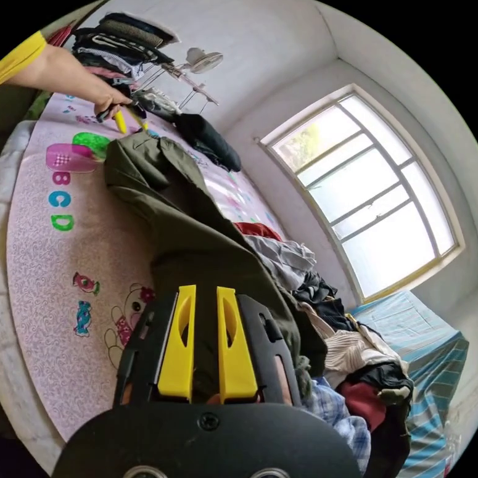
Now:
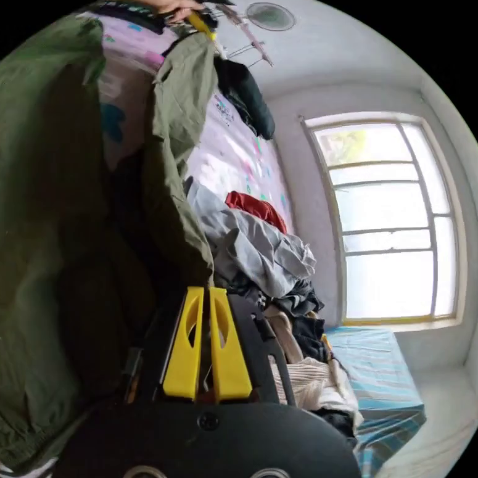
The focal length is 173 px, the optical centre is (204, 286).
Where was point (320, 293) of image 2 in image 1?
[331, 283]
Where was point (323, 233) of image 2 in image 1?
[313, 231]
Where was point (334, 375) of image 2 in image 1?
[367, 338]
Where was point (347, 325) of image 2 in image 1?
[367, 303]
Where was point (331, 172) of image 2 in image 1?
[299, 176]
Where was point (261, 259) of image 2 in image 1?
[272, 263]
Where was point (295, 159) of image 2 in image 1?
[265, 177]
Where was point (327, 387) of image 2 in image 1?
[365, 349]
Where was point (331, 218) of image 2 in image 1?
[315, 215]
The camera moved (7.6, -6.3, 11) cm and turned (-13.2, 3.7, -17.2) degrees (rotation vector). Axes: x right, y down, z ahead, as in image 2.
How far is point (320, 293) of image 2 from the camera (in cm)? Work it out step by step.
Same point in image 1: (331, 283)
Lens distortion: too large to triangulate
Depth by eye ≈ 172.0 cm
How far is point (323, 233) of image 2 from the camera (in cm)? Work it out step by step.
Same point in image 1: (313, 231)
Lens distortion: too large to triangulate
Depth by eye ≈ 157.9 cm
